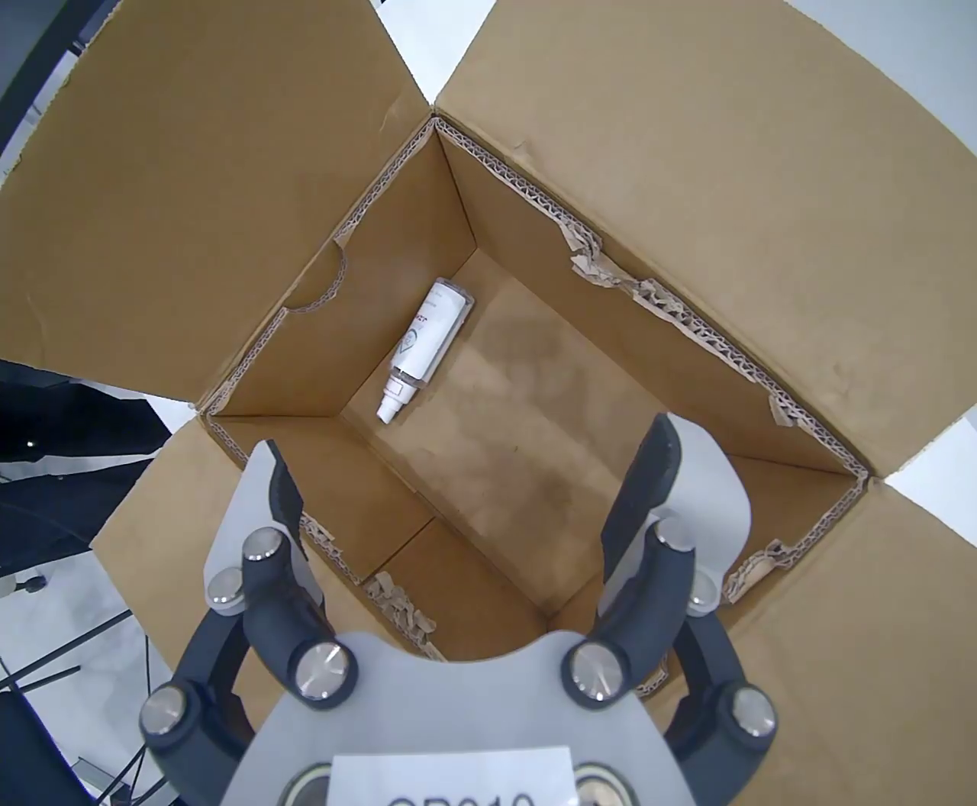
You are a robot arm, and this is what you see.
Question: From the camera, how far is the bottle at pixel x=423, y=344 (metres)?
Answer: 0.322 m.

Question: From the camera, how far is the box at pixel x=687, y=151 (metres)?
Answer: 0.166 m.

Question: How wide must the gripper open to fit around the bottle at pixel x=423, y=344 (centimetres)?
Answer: 4.0 cm.

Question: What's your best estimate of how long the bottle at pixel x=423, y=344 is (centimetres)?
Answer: 14.0 cm.

